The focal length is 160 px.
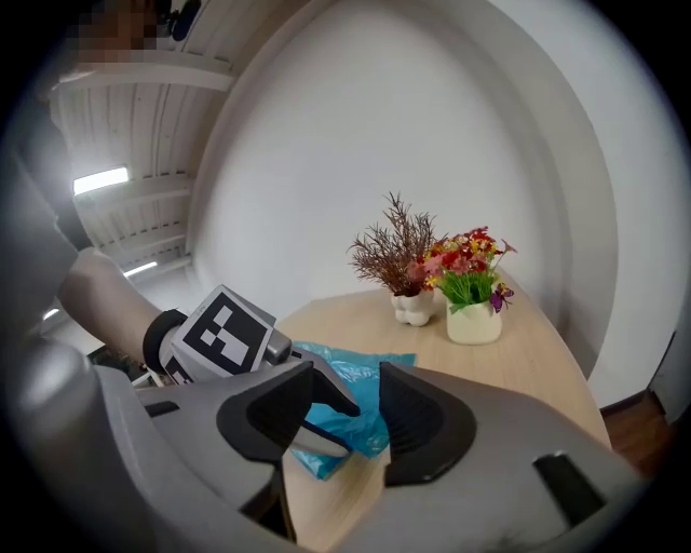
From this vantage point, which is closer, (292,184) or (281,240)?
(292,184)

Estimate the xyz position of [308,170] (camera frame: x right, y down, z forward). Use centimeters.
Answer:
(-21.7, -59.8, 79.0)

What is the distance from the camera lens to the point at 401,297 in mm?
368

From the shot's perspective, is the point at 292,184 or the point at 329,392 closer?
the point at 329,392

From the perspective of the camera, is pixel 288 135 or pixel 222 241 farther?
pixel 222 241

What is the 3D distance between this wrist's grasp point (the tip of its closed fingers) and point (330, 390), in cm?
9.9

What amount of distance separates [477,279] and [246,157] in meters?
1.624

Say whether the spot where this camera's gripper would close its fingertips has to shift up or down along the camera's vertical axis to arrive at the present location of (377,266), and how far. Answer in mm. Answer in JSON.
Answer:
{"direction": "up", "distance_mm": 80}

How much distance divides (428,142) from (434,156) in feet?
0.211

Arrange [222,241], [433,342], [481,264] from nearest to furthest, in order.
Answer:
[481,264] < [433,342] < [222,241]

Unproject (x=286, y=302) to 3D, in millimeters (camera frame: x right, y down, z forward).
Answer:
(-500, 206, 1281)

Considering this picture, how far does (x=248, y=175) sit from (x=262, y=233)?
1.656 feet

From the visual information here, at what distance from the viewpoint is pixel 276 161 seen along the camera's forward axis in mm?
878

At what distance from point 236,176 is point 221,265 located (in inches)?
51.69

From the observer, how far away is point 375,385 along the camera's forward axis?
244mm

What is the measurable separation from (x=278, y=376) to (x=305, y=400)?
30 millimetres

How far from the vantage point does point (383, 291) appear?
71.8cm

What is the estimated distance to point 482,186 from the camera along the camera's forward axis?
0.438m

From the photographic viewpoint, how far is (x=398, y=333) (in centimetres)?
37.0

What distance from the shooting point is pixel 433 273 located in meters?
0.235

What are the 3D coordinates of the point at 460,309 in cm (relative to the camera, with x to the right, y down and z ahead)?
(18.8, 5.2, 23.7)

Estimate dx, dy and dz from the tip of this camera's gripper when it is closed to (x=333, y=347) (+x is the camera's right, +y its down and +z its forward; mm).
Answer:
(-32, 133, 310)

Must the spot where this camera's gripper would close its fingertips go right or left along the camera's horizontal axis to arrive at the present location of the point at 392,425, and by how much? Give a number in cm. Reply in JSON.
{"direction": "right", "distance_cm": 3.4}

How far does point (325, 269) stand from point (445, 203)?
68.5 centimetres

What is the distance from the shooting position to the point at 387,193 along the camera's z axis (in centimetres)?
63.5

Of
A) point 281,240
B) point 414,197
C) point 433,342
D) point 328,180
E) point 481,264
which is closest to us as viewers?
point 481,264

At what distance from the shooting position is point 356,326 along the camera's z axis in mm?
487
